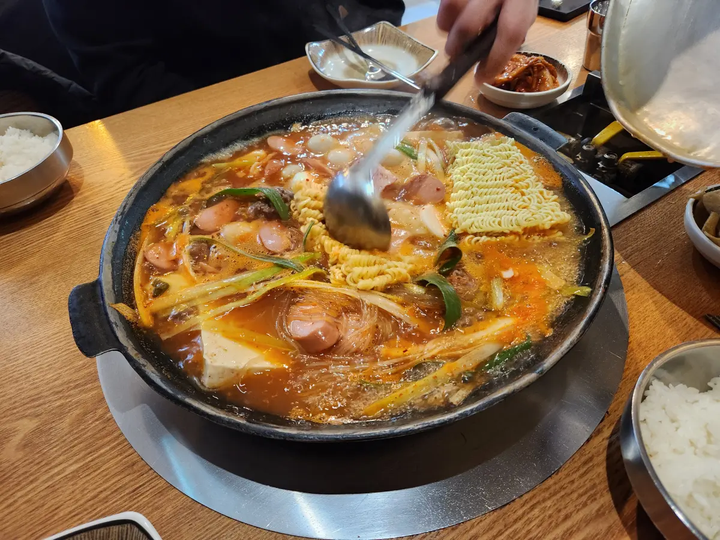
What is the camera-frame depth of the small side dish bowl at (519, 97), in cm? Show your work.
Opposite edges: (479, 85), (569, 85)
Real size across the line of sight ≈ 9.7 cm
Apparent size = 569 - 479 = 90 px
Focal length ≈ 480 px
Depth = focal length * real size / apparent size = 480 * 9.7 / 90 = 51.7 cm
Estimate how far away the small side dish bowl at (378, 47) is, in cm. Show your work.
Opposite edges: (305, 51), (437, 54)
Real size across the line of sight ≈ 15.3 cm
Apparent size = sqrt((437 - 305)^2 + (54 - 51)^2) = 132 px
Depth = focal length * real size / apparent size = 480 * 15.3 / 132 = 55.6 cm
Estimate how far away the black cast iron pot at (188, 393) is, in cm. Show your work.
Opposite edges: (74, 288), (609, 284)
Real size across the line of sight ≈ 39.0 cm
Apparent size = sqrt((609 - 74)^2 + (288 - 284)^2) = 535 px
Depth = focal length * real size / apparent size = 480 * 39.0 / 535 = 35.0 cm
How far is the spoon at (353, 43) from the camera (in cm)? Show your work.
Opposite edges: (330, 4), (376, 72)
Real size across the line of sight ≈ 10.1 cm
Apparent size = sqrt((376 - 330)^2 + (72 - 4)^2) = 82 px
Depth = focal length * real size / apparent size = 480 * 10.1 / 82 = 59.1 cm
